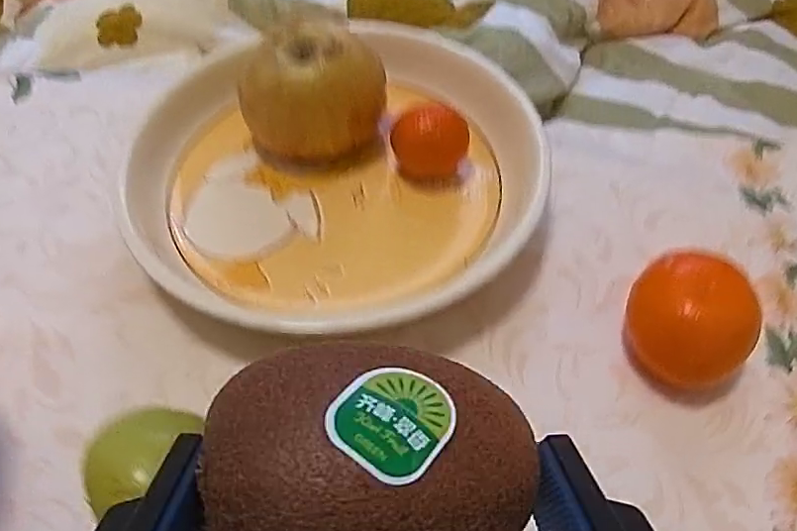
With respect to the small mandarin, does the green apple at 133,460 appear down or up in the frame? Answer in JSON.
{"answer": "down"}
The plate at 519,202 is where the kiwi has to end up. Which way does it move, left or right? Answer in JSON.
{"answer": "right"}
Quick one: in the image, is the green apple at 133,460 right of the kiwi or left of it? Answer in JSON.
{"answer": "left"}
To get to the plate at 519,202 in this view, which way must the yellowish apple at 313,98 slide, left or right? Answer in JSON.
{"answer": "right"}
